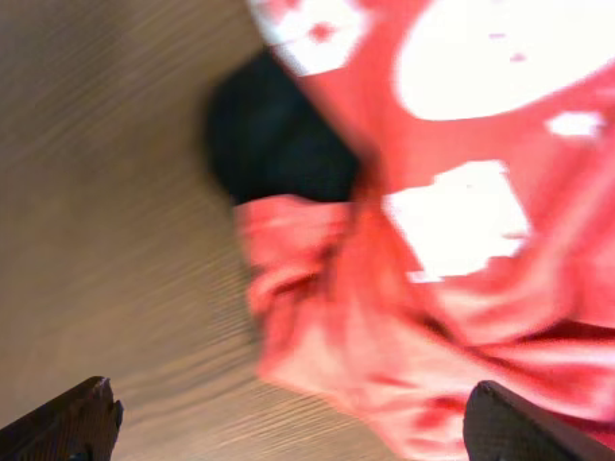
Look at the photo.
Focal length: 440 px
If this photo were mirrored side-to-side, on which side of centre would the red cloth located at <583, 321> be: right or left? left
If you pull the red cloth located at <583, 321> toward the centre of the photo, on which side of it are you, right or left? left
